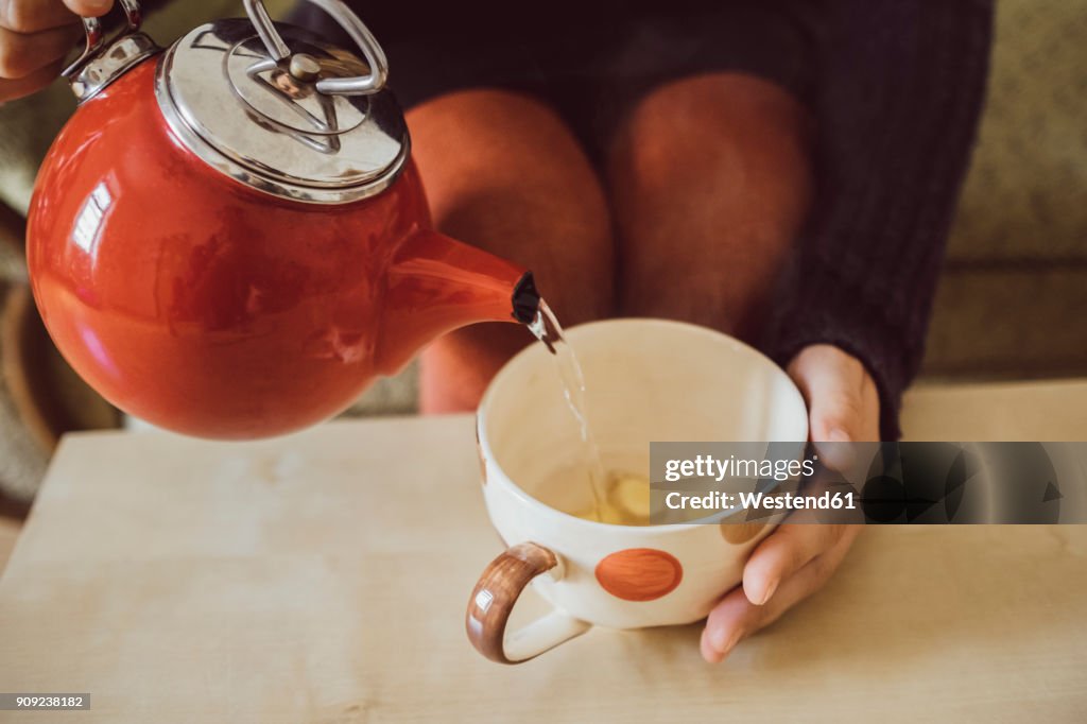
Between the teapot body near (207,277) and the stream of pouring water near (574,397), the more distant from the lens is the stream of pouring water.
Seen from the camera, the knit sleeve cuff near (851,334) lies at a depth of 50.8 cm.
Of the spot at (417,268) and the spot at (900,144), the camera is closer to the spot at (417,268).
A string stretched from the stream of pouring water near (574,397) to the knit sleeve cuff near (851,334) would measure 11.3 cm.
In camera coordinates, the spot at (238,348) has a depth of 41.2 cm.
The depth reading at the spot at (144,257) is 40.1 cm.
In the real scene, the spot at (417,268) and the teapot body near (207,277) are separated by 7.1 cm, point to point.
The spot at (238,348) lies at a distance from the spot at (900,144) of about 32.9 cm.
